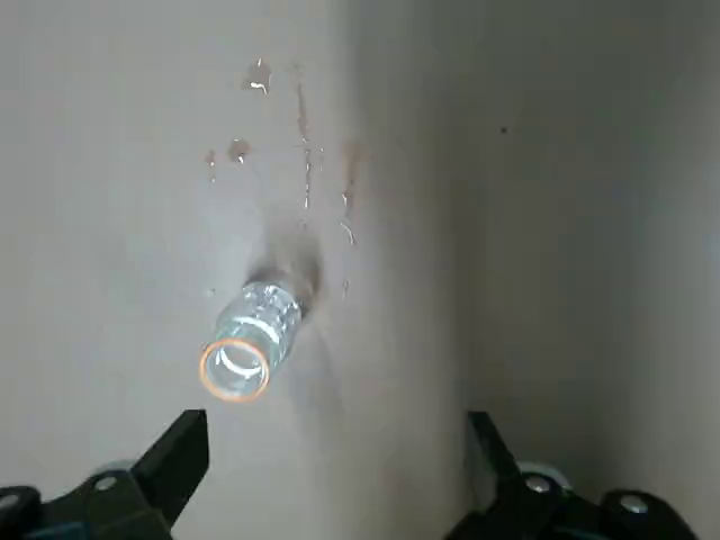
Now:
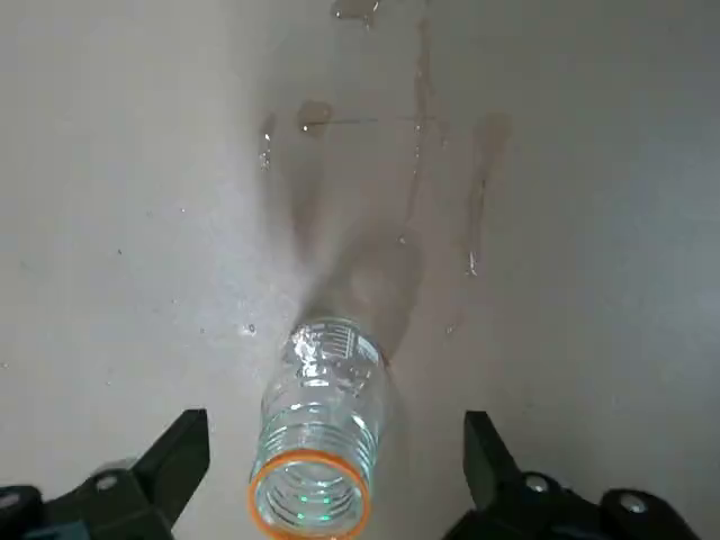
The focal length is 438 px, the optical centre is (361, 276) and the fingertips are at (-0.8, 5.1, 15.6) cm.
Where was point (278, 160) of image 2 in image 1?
[219, 178]
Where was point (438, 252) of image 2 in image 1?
[329, 231]
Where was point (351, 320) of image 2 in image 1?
[278, 282]
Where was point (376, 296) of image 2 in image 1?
[293, 265]
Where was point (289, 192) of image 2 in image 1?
[229, 199]
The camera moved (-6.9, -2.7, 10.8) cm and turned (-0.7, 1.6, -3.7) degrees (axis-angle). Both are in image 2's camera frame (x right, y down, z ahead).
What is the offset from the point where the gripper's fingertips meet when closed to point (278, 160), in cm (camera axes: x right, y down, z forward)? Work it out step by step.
In image 1: (219, 178)
Lens distortion: small
Without the rotation = (219, 178) rotated by (0.7, -1.6, 3.7) degrees = (212, 162)
Parallax in x = 212 - 278 = -66 px
Pixels from centre = 212 - 361 = -149 px
Depth = (focal length * move right - pixels from centre * move ahead) / parallax = (438 * (-6.9) - (-149) * 10.8) / (-66) = (-3022.2 - (-1609.2)) / (-66) = -1413 / (-66) = 21.4 cm
Right of the camera = (x - centre x) * depth / focal length = (278 - 361) * 21.4 / 438 = -4.1 cm
Down from the camera = (y - centre y) * depth / focal length = (160 - 276) * 21.4 / 438 = -5.7 cm
From the fingertips = (right, down, depth) - fingertips = (-4.1, -5.7, 21.4) - (-0.8, 5.1, 15.6) = (-3.3, -10.8, 5.8) cm
Is that point where the fingertips would close? no
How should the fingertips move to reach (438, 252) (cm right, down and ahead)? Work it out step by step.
In image 1: (329, 231)
Lens distortion: small
Without the rotation = (329, 231) rotated by (0.7, -1.6, 3.7) degrees = (320, 223)
Parallax in x = 320 - 438 = -118 px
Pixels from centre = 320 - 361 = -41 px
Depth = (focal length * move right - pixels from centre * move ahead) / parallax = (438 * (-6.9) - (-41) * 10.8) / (-118) = (-3022.2 - (-442.8)) / (-118) = -2579.4 / (-118) = 21.9 cm
Right of the camera = (x - centre x) * depth / focal length = (438 - 361) * 21.9 / 438 = 3.9 cm
Down from the camera = (y - centre y) * depth / focal length = (252 - 276) * 21.9 / 438 = -1.2 cm
From the fingertips = (right, down, depth) - fingertips = (3.9, -1.2, 21.9) - (-0.8, 5.1, 15.6) = (4.7, -6.3, 6.3) cm
Is that point where the fingertips would close? no
